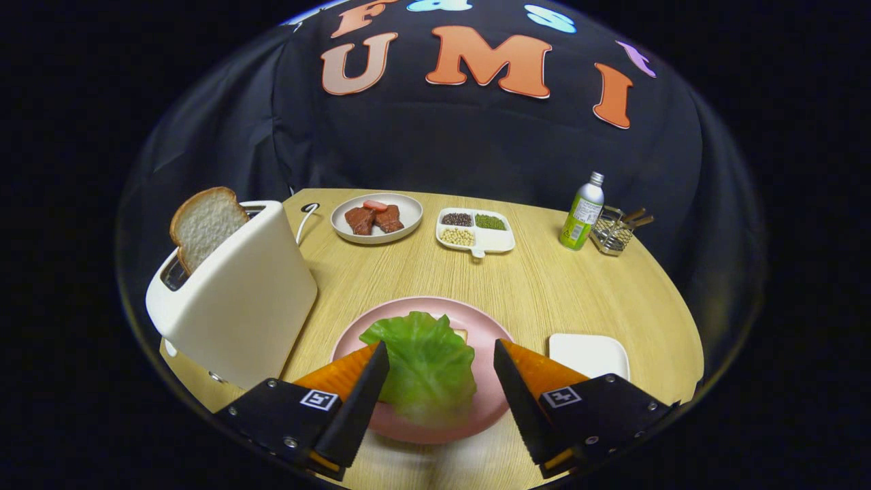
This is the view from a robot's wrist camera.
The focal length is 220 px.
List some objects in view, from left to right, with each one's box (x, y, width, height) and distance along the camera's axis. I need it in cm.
pink plate: [331, 297, 182, 147]; 17.6 cm
white divided plate: [331, 193, 92, 51]; 50.5 cm
brown cooked meat: [344, 208, 32, 27]; 42.6 cm
brown cooked meat: [374, 205, 30, 28]; 45.3 cm
white divided plate: [436, 208, 80, 50]; 42.5 cm
white divided plate: [548, 333, 82, 48]; 21.9 cm
green bottle: [559, 172, 45, 78]; 37.0 cm
wire basket: [592, 206, 42, 50]; 41.0 cm

